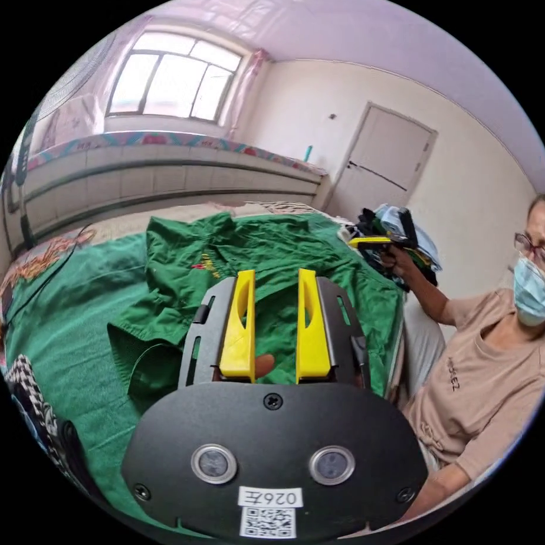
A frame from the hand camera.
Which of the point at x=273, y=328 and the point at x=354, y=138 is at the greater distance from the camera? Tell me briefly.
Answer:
The point at x=354, y=138.
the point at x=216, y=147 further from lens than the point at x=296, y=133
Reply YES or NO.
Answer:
NO
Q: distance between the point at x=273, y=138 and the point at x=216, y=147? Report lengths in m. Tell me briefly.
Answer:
roughly 2.61 m
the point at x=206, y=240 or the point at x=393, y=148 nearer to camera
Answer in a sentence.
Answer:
The closer one is the point at x=206, y=240.
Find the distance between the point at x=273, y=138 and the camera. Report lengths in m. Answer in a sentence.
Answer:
It's 2.97 m away.
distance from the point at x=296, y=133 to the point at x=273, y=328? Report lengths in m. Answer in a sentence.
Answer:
It comes to 3.78 m.
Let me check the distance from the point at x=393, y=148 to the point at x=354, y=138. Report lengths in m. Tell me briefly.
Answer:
Close to 0.72 m.
